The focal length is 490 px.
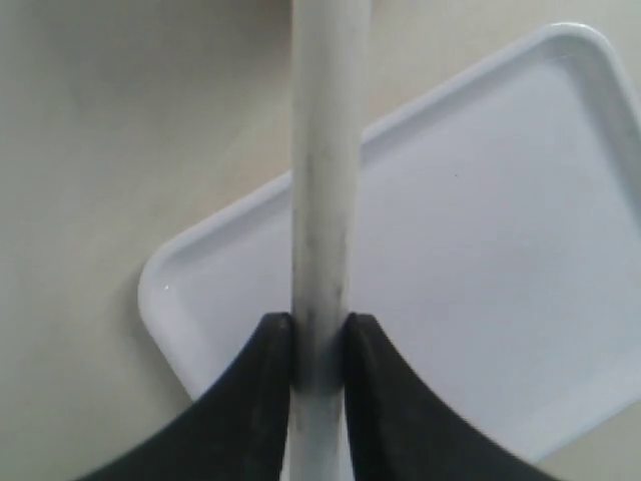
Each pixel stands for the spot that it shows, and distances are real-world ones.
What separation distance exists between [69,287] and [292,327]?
0.17 meters

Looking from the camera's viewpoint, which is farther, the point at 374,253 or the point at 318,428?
the point at 374,253

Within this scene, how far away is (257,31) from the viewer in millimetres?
236

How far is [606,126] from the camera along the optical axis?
0.821ft

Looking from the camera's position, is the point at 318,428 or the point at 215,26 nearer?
the point at 318,428

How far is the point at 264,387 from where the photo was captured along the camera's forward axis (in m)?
0.08

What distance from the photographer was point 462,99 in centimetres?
24.2

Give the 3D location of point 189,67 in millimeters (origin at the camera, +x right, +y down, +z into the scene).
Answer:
(-61, -72, 235)

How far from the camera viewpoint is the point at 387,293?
25.0cm

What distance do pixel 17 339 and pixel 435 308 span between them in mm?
206

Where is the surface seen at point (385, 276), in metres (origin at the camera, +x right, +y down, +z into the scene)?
(0.034, 0.029, 0.249)

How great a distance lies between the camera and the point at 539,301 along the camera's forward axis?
0.844 ft

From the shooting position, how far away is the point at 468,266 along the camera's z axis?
0.828 ft

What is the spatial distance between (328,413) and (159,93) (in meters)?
0.18

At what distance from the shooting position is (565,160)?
251 millimetres

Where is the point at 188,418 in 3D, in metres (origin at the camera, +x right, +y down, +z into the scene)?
(-0.019, 0.029, 0.073)

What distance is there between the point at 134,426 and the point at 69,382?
1.52 inches

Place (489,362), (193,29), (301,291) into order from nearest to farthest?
1. (301,291)
2. (193,29)
3. (489,362)

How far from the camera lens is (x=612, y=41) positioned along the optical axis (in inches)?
9.75

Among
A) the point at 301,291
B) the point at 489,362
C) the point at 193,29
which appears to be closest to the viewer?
the point at 301,291

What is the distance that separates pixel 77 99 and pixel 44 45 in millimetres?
28

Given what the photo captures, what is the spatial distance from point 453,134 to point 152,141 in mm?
146
